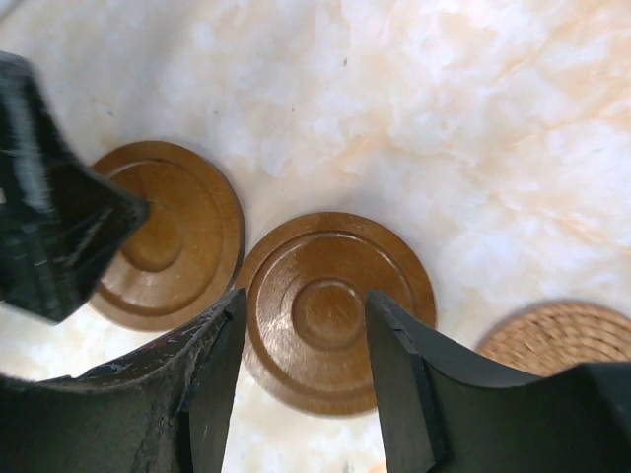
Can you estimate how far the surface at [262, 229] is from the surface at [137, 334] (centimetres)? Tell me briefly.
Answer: Just about 10.2 centimetres.
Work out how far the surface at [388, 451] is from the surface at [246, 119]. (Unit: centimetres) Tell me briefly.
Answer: ~18.0 centimetres
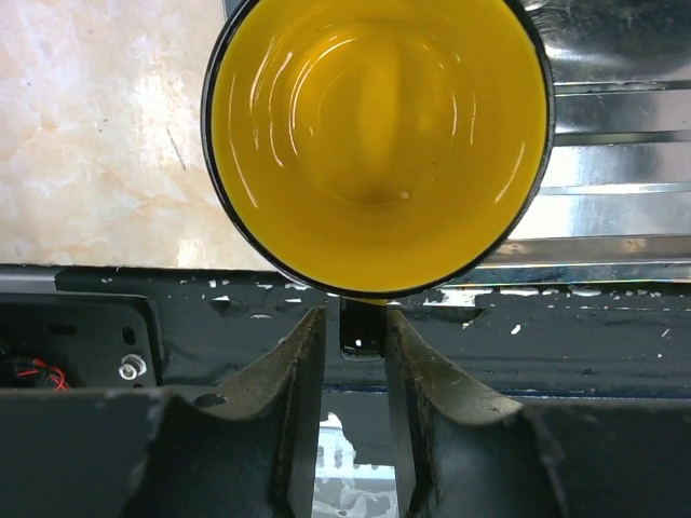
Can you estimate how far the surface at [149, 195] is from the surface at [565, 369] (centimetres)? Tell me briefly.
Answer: Just about 23.1 centimetres.
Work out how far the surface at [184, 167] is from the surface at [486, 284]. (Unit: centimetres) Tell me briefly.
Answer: ~15.6 centimetres
